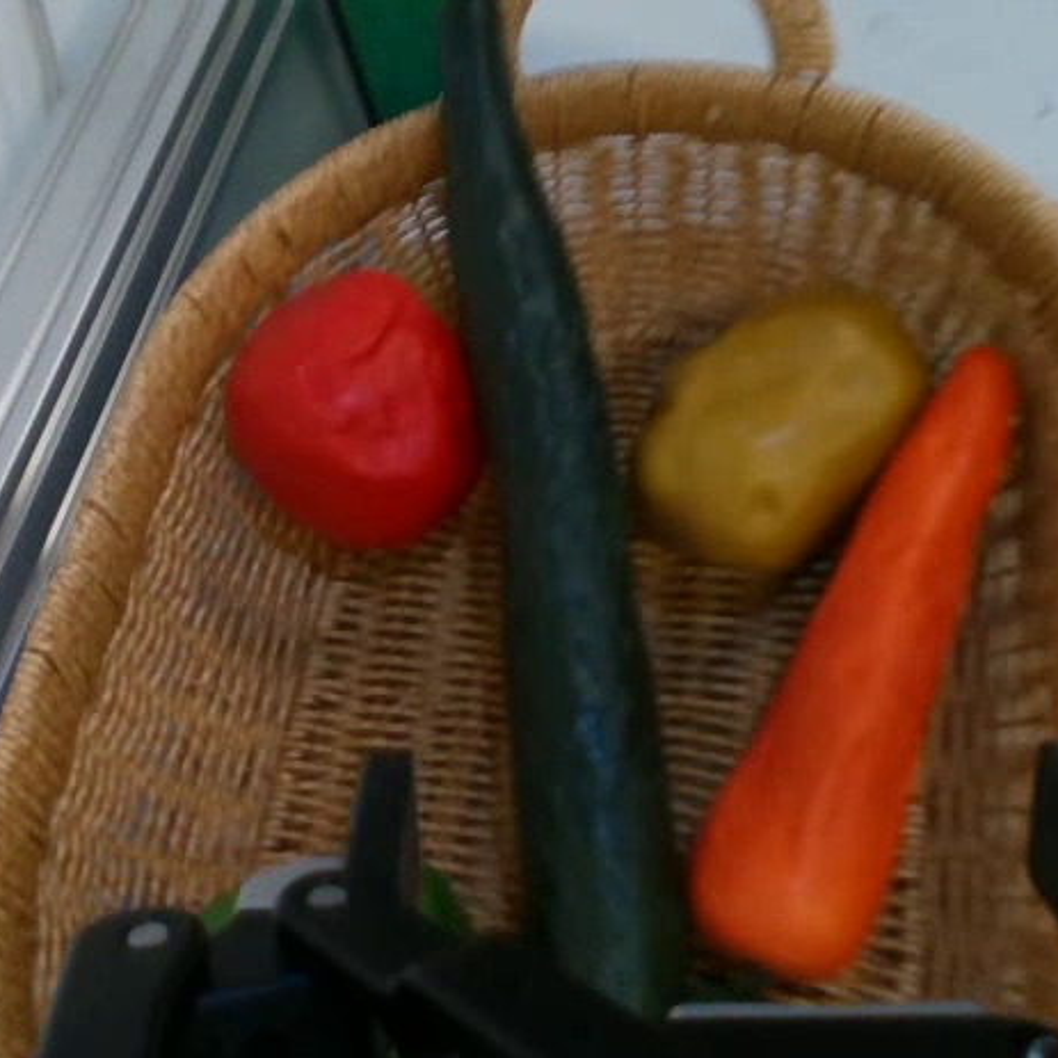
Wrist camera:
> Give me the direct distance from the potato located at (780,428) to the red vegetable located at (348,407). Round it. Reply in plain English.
My estimate is 11 cm.
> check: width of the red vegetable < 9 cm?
yes
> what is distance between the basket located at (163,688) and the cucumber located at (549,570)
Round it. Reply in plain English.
Just about 11 cm.
